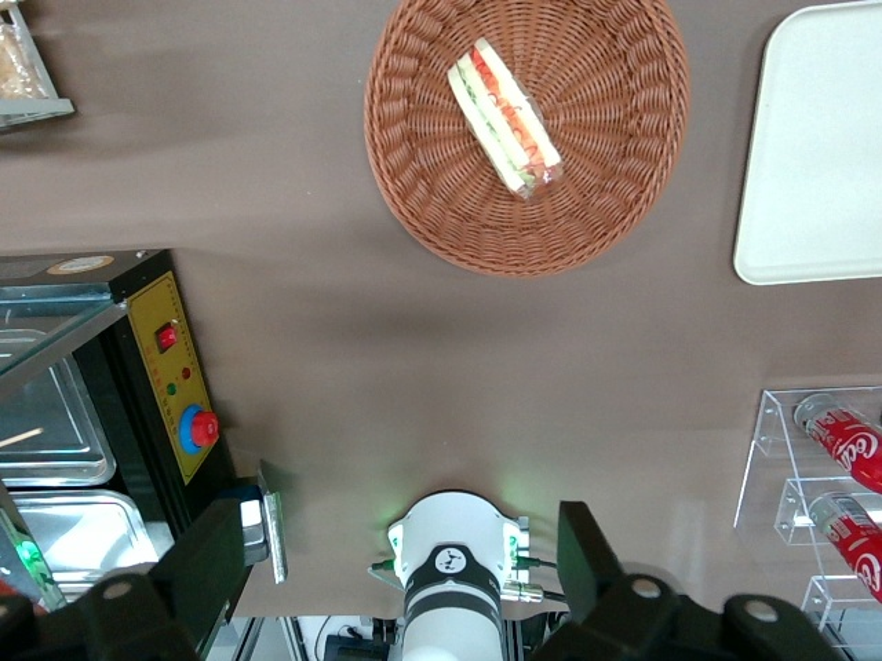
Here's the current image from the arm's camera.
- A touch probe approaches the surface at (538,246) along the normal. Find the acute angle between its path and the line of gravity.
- about 53 degrees
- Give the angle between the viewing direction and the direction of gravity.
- about 25 degrees
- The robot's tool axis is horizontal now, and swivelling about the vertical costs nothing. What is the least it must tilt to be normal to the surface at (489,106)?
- about 44 degrees
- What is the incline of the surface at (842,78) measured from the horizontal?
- about 0 degrees
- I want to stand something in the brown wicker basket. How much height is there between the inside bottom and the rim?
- about 45 millimeters
